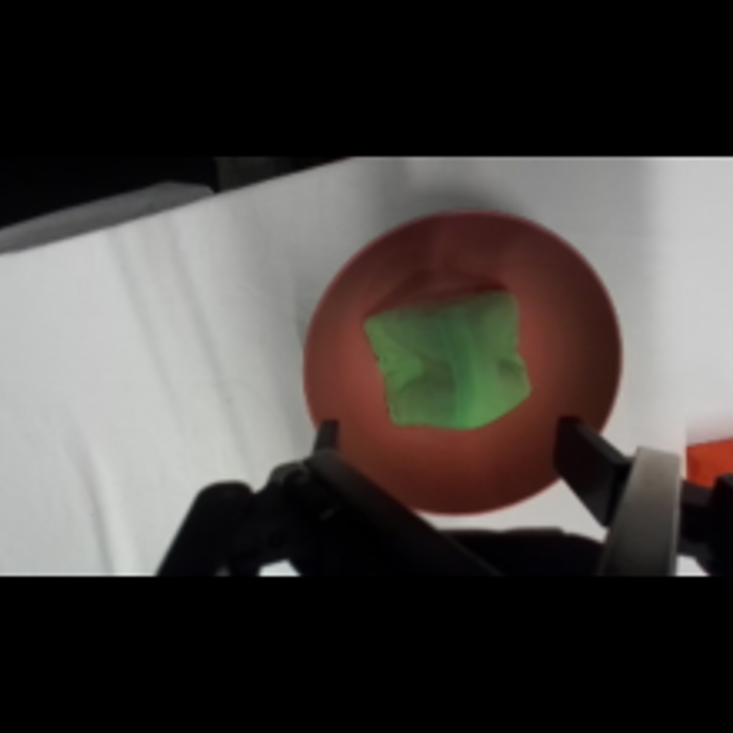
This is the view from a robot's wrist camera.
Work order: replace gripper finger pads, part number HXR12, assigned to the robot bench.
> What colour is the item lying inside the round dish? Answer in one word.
Green
> How long would a straight line from the spot near (448, 358) to the surface at (478, 281) be? Round it.
About 2 in.
> Along the camera's viewing axis, how much farther is the surface at (34, 528) than the bowl near (334, 384)? Round it.
About 3 in.
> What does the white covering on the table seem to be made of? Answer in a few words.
Fabric, like a cloth
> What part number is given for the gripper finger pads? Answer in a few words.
HXR12
> Looking at this photo, what's the depth of the spot near (448, 358)? Round it.
About 9 in.
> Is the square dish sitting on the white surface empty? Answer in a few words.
The dish is round, and not empty
> Range to the surface at (288, 188)? Round it.
About 10 in.
